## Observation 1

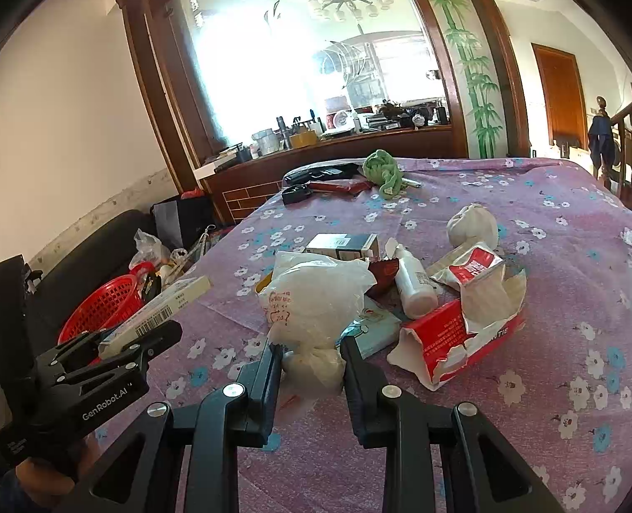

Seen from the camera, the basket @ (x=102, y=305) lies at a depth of 38.6 cm.
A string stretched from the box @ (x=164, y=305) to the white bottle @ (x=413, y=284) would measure 20.3 cm.
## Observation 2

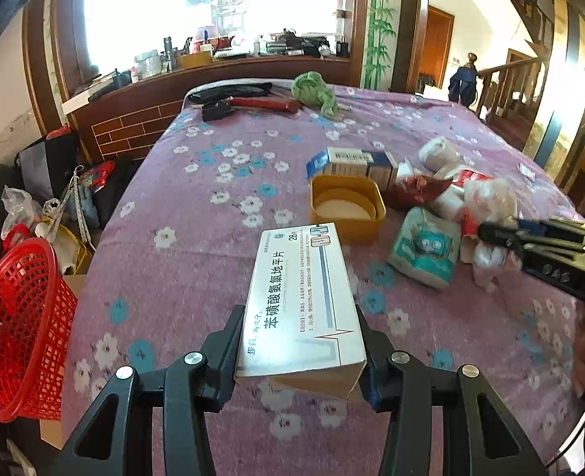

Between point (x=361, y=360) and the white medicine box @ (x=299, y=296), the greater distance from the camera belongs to the white medicine box @ (x=299, y=296).
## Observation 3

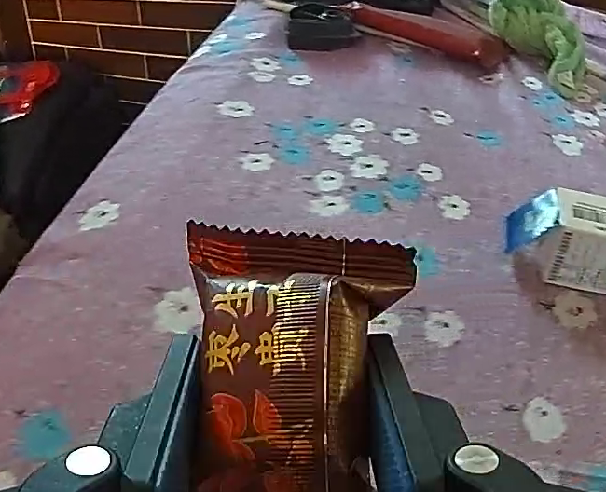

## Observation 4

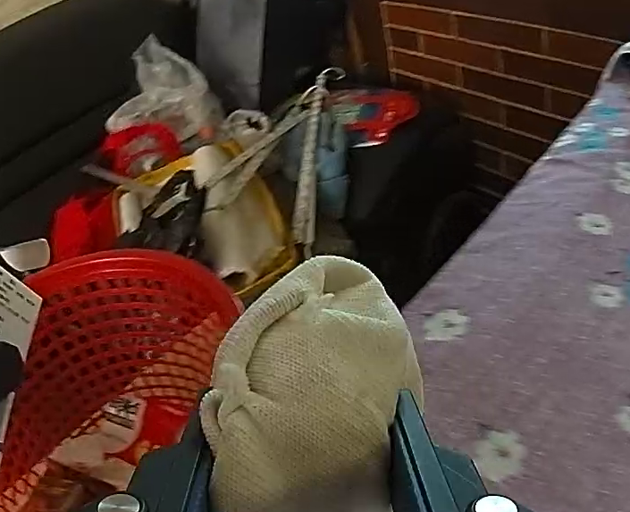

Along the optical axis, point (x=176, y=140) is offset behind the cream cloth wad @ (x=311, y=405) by 85.0 cm.
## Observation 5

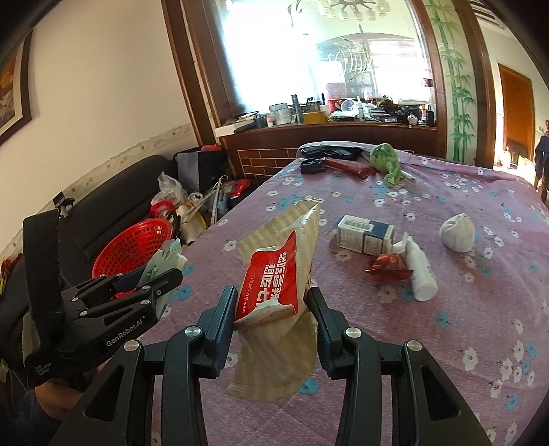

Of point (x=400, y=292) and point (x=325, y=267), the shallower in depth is point (x=400, y=292).
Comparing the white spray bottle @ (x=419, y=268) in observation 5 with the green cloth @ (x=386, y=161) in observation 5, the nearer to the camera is the white spray bottle.
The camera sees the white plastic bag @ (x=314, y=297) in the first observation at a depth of 10.7 cm.
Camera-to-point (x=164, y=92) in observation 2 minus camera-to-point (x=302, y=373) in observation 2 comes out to 59.1 cm.
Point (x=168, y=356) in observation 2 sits 13.5 cm from the camera.
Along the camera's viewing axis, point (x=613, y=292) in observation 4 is 28.6 cm out.
